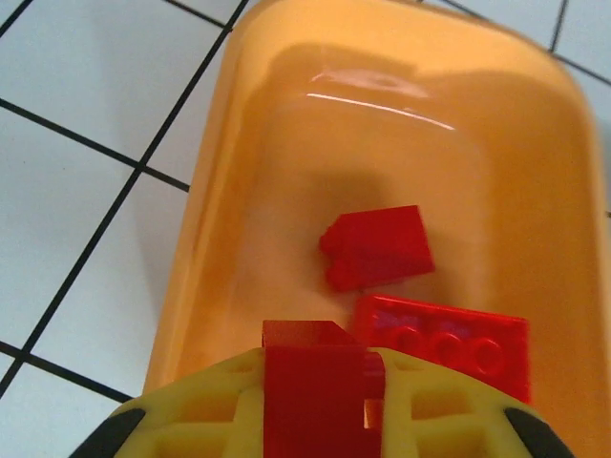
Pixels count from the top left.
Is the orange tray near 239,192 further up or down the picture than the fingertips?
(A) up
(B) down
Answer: (A) up
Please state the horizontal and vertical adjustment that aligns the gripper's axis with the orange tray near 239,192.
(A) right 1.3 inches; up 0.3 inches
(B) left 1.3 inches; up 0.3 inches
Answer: (B) left 1.3 inches; up 0.3 inches
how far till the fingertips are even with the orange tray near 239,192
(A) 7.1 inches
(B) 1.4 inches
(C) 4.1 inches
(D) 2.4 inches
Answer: (C) 4.1 inches
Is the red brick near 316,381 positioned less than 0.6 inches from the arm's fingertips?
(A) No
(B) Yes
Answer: (A) No
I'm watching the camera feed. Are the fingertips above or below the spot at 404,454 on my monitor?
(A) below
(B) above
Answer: (B) above
